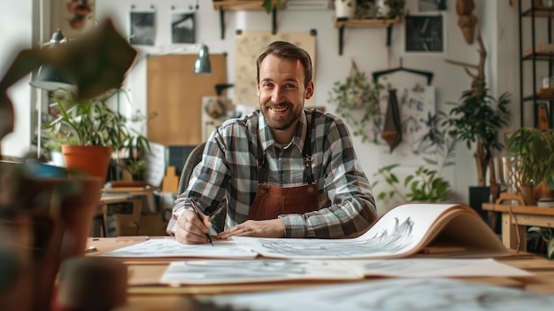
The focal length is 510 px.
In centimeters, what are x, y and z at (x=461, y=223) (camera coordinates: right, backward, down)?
(31, -85, 11)

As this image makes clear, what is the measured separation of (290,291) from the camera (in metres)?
0.50

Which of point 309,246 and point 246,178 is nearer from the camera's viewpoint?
point 309,246

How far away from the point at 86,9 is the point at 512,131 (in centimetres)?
339

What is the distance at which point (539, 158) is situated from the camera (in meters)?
2.10

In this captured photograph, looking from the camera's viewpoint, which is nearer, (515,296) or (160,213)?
(515,296)

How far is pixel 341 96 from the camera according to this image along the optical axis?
13.1 feet

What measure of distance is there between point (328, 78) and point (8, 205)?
3769 millimetres

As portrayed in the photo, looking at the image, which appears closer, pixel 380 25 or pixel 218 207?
pixel 218 207

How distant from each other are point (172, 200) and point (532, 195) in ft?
7.62

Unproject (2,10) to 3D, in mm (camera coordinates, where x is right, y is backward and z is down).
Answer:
(-1674, -3094, -884)

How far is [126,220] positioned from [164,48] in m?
1.81

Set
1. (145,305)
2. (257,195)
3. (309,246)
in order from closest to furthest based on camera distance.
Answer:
(145,305) → (309,246) → (257,195)

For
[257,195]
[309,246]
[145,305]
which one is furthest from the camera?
[257,195]

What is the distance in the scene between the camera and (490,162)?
383 cm

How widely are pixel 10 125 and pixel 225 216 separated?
4.44ft

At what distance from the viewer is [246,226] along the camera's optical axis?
111cm

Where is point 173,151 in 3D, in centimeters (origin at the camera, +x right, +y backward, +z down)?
(-81, -398, -3)

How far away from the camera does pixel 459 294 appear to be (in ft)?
1.62

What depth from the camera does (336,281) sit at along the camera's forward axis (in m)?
0.58

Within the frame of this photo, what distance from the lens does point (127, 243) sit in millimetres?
974

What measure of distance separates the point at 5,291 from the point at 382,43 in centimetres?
400

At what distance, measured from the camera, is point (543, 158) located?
209cm
